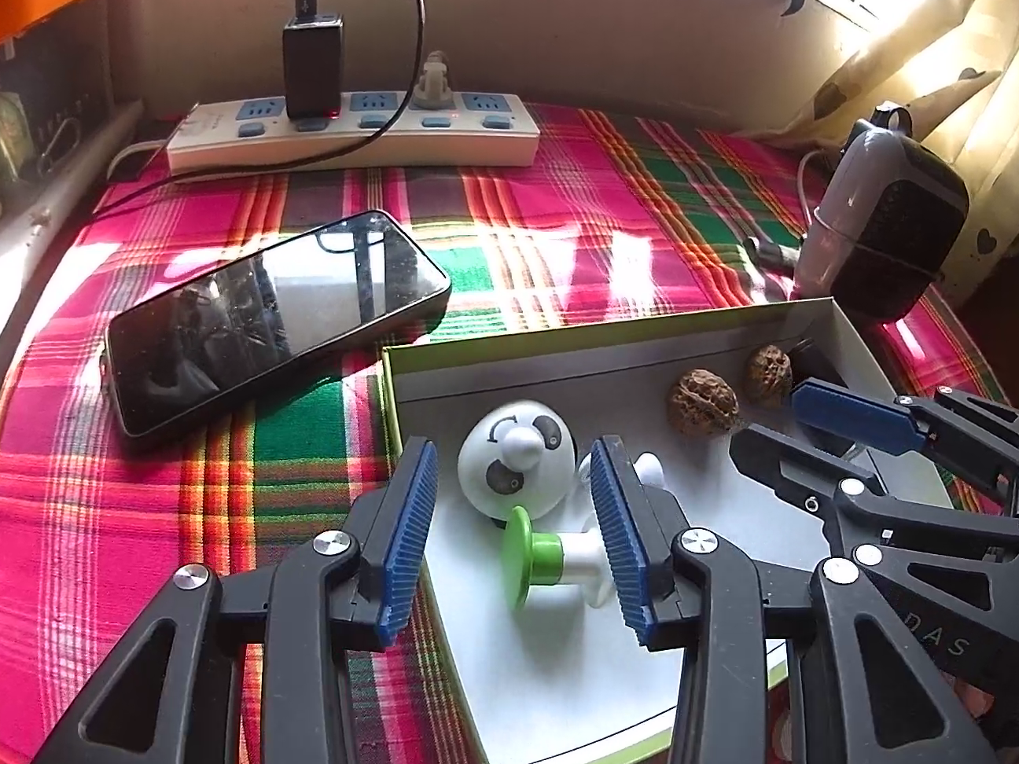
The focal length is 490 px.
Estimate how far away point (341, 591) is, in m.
0.070
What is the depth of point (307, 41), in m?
0.237
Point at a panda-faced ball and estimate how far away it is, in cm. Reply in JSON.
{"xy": [518, 457], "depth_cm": 15.5}
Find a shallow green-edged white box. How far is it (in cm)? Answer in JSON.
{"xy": [561, 698], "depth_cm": 12.1}
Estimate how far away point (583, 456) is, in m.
0.183
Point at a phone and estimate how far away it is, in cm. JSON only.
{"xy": [256, 325], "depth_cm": 18.4}
